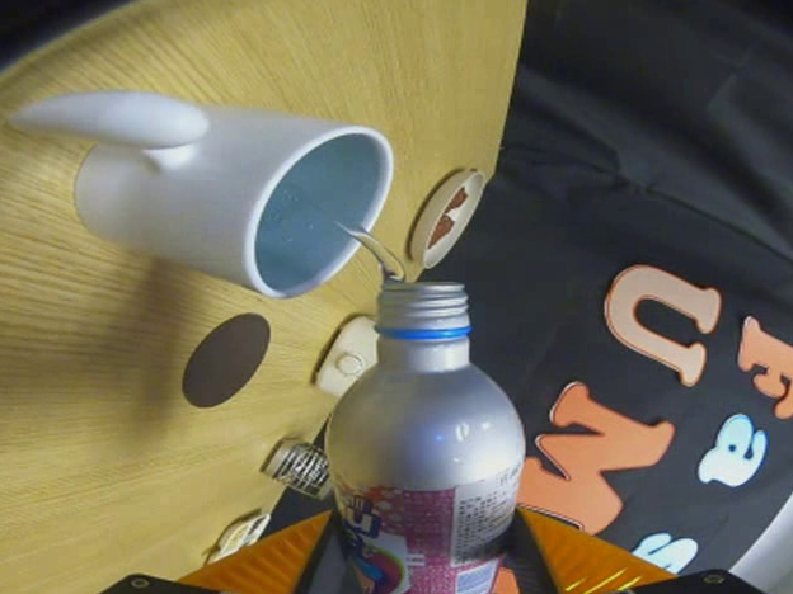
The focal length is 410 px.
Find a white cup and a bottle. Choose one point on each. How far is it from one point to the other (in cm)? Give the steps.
White cup: pixel (215, 185), depth ≈ 9.4 cm
Bottle: pixel (423, 437), depth ≈ 10.5 cm
Difference in the image plane ≈ 9.8 cm
Depth difference = 10.5 - 9.4 = 1.1 cm
Straight-line distance = sqrt(difference in the image plane^2 + depth difference^2) = sqrt(9.8^2 + 1.1^2) = 9.9 cm
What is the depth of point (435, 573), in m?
0.116
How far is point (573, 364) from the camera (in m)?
0.648
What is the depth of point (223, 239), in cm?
10.2
